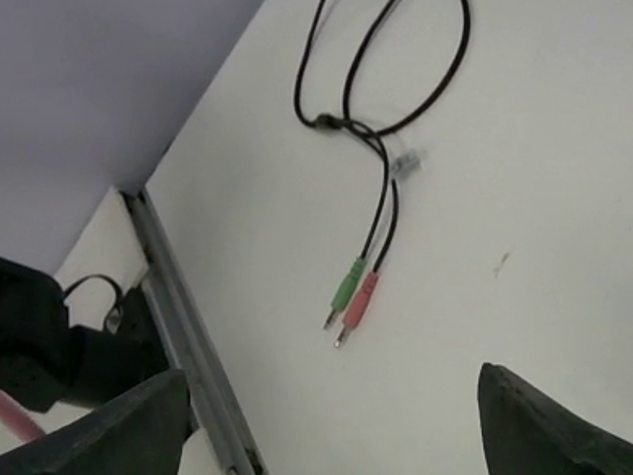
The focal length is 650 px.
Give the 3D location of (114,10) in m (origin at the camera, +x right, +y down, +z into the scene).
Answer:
(-0.197, -0.221, 0.664)

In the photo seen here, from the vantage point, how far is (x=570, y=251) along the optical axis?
0.286 metres

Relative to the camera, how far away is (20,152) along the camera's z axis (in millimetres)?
696

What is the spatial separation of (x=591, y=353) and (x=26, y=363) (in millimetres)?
360

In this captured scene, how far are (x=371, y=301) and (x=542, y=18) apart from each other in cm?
18.2

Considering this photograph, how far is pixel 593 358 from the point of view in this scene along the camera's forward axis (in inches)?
10.12

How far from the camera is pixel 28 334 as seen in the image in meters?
0.436

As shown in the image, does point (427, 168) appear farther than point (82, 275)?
No

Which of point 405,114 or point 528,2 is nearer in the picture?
point 528,2

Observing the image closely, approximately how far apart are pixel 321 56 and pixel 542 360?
0.327 metres

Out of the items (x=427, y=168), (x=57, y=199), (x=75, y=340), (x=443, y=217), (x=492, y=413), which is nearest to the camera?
(x=492, y=413)

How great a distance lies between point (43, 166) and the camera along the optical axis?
71.2 cm

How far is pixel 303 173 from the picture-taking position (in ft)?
1.557

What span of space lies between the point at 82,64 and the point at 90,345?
325 mm

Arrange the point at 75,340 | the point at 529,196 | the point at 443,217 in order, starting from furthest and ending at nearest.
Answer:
the point at 75,340 > the point at 443,217 > the point at 529,196

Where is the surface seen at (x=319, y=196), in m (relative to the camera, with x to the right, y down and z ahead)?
(0.003, -0.028, 0.450)

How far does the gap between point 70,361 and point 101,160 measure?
319mm

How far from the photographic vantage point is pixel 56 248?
77.0cm

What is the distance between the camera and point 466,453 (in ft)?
0.930

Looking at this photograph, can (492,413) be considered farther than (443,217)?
No

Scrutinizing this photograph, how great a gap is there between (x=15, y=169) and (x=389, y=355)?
1.722 feet

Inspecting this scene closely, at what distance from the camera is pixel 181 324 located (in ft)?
1.717

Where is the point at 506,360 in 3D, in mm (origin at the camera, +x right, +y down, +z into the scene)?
(87, 56, 286)
